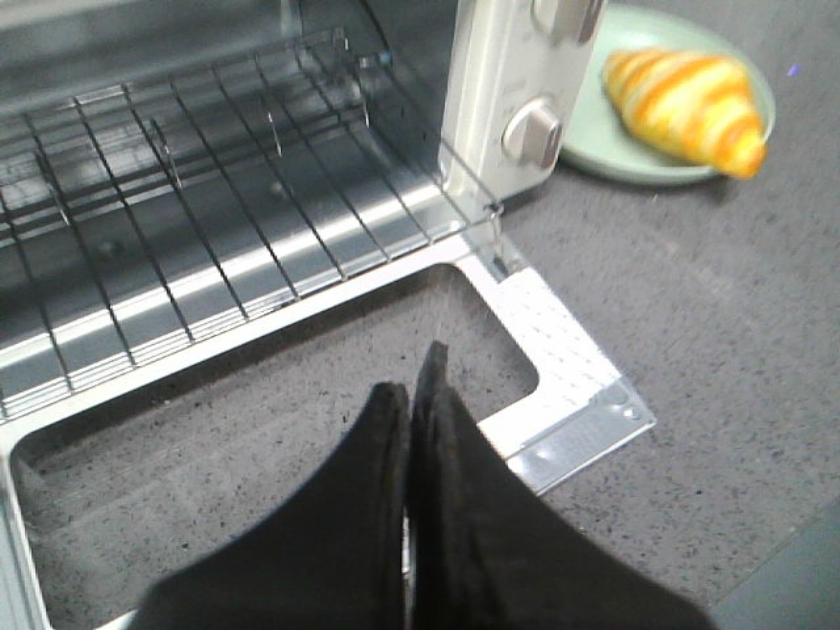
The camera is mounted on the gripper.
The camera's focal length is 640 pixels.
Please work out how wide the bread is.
2.8 inches wide.

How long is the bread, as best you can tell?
Around 3.9 inches long.

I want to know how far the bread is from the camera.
I'd estimate 16.3 inches.

